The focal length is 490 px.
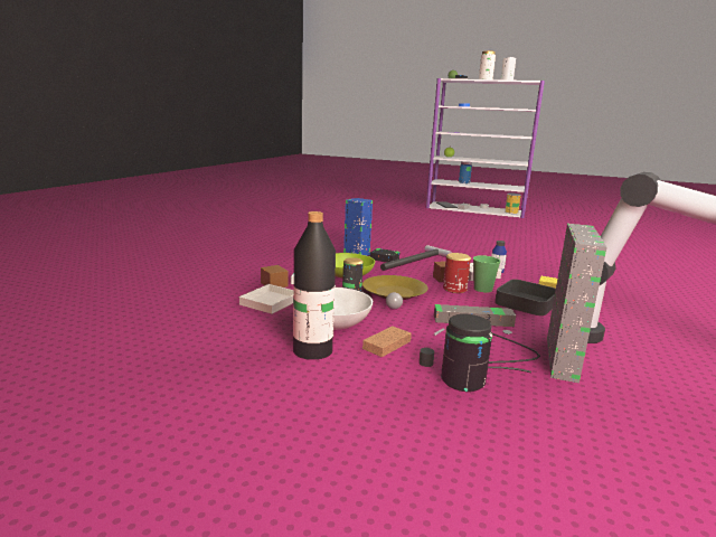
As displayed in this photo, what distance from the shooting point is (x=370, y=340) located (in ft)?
3.599

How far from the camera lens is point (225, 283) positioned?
147.9 cm

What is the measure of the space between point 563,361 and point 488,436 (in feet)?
0.940

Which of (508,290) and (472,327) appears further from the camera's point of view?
(508,290)

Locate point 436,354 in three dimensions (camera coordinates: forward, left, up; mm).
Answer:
(1099, -178, -193)

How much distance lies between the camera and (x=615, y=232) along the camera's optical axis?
3.629ft

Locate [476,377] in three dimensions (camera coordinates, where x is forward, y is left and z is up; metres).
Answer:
(0.937, -0.227, -0.210)

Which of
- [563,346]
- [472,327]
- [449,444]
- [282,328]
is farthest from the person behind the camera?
[282,328]

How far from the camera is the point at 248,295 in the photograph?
1348mm

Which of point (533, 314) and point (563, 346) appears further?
point (533, 314)

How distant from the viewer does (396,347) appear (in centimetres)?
110.9

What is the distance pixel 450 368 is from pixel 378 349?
7.23 inches

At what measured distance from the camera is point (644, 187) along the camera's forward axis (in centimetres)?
104.2

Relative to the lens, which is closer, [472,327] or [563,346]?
[472,327]

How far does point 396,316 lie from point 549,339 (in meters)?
0.383

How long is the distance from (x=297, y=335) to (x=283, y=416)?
0.228m

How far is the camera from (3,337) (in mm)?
1082

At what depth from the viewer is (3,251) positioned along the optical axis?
5.552 feet

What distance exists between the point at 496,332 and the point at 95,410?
890 millimetres

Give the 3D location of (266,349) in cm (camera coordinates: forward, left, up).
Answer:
(108.3, 20.3, -18.0)

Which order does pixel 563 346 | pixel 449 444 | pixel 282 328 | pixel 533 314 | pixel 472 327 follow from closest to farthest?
pixel 449 444 → pixel 472 327 → pixel 563 346 → pixel 282 328 → pixel 533 314

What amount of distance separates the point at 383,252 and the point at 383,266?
14.0 cm

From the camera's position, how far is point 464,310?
1269 millimetres
